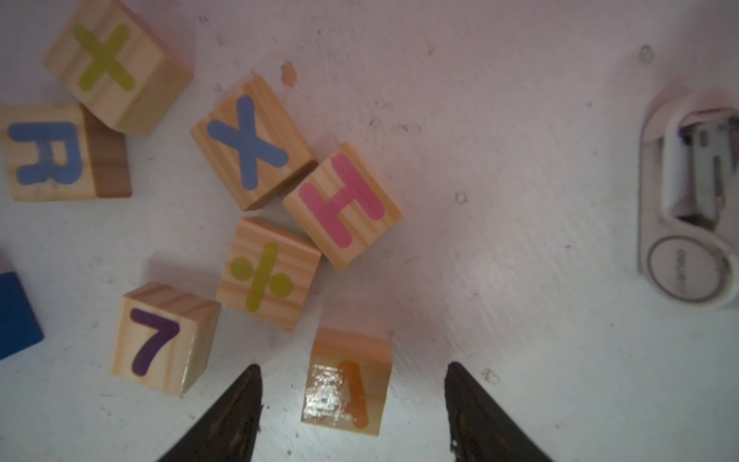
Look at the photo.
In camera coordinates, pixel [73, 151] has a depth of 8.7 centimetres.
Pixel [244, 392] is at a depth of 8.0 centimetres.
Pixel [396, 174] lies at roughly 10.0 centimetres from the camera.
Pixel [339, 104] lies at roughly 9.7 centimetres from the camera.
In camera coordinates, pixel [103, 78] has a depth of 8.5 centimetres.
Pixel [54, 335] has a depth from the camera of 11.2 centimetres.
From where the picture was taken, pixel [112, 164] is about 9.6 centimetres away.
